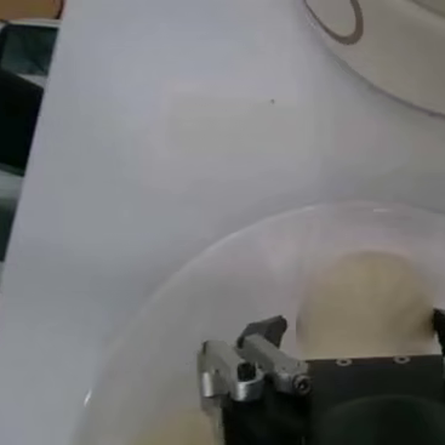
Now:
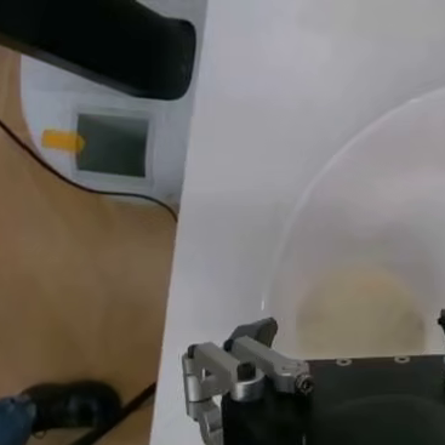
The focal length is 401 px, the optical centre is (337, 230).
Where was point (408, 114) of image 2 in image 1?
[242, 235]
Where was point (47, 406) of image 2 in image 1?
out of view
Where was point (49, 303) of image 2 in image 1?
out of view
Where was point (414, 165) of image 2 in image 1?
[251, 286]
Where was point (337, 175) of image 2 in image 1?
[167, 300]
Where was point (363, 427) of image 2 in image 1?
on the gripper
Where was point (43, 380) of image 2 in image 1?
out of view
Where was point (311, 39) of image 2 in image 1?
[150, 153]
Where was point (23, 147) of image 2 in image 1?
out of view
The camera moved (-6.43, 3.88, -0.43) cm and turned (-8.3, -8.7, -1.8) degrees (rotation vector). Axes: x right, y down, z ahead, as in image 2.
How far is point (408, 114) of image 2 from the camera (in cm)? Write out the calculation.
Match in image 1: (242, 235)
Lens distortion: small
With the camera's turn undone = (242, 235) rotated by (8.3, 8.7, 1.8) degrees = (305, 175)
Shift in x = 305 - 408 = -103 px
Pixels from centre = 305 - 337 = -32 px
Depth = (focal length * move right - pixels from centre * move ahead) / shift = (401 * (-6.43) - (-32) * (-0.43)) / (-103) = (-2578.43 - 13.76) / (-103) = -2592.19 / (-103) = 25.2 cm
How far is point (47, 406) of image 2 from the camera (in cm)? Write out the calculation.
Match in image 1: out of view, so can't triangulate
Depth ~ 101.0 cm
